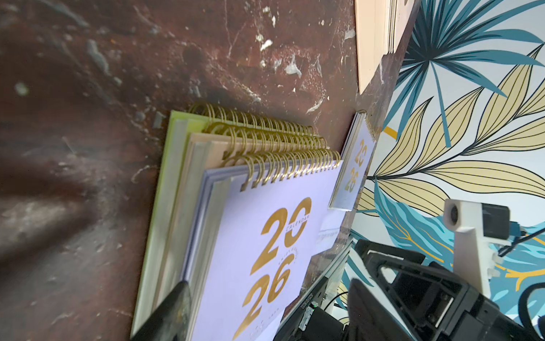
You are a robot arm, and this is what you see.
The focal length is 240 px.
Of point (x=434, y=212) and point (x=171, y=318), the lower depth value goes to point (x=171, y=318).
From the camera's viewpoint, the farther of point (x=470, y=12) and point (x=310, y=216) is point (x=470, y=12).
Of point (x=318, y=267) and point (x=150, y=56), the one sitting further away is point (x=318, y=267).
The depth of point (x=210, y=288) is 0.11 m.
